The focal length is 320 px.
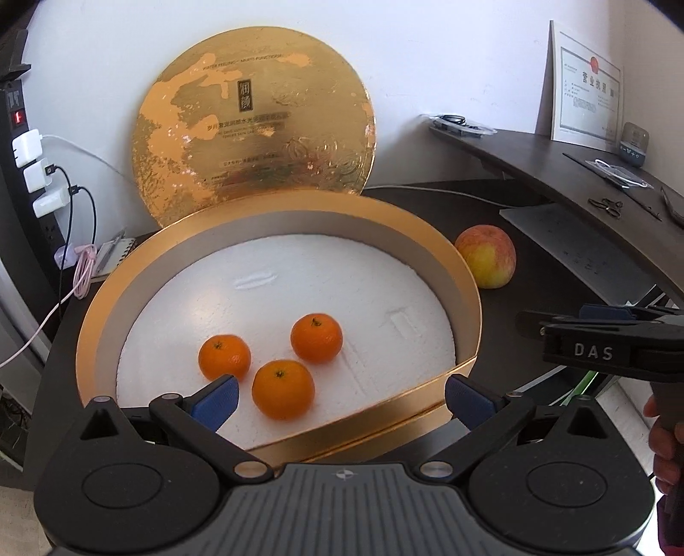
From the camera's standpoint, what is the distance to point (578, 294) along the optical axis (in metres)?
0.36

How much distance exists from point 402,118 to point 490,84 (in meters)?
0.24

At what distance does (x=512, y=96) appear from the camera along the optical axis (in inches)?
22.07

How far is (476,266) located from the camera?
1.190 ft

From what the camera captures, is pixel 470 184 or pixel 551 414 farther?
pixel 470 184

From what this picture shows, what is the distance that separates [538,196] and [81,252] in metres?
0.94

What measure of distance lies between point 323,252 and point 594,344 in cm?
33.3

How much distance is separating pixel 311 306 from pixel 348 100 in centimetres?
30.8

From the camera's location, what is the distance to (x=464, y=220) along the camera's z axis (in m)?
0.51

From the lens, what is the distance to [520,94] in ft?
1.84

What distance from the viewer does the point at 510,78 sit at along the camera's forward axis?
52.8 centimetres

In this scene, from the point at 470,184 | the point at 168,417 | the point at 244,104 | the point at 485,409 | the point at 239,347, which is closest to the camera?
the point at 168,417

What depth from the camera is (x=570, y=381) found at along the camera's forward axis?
0.27 metres

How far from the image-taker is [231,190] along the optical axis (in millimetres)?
417

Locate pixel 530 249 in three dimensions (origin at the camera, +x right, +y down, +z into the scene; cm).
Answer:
(29.1, -8.0, 43.9)

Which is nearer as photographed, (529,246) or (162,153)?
(162,153)

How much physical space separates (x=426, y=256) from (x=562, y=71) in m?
0.75

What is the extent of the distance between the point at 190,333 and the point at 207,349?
0.256 feet

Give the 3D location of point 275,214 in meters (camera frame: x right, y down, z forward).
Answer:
(-0.096, -0.116, 0.413)

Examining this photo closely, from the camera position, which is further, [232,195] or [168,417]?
[232,195]

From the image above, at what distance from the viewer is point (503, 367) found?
0.29 m

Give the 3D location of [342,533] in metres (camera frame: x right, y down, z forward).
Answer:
(-0.001, 0.038, 0.042)

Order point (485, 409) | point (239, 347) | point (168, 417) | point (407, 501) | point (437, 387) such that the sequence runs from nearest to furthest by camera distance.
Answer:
point (407, 501) < point (168, 417) < point (485, 409) < point (437, 387) < point (239, 347)
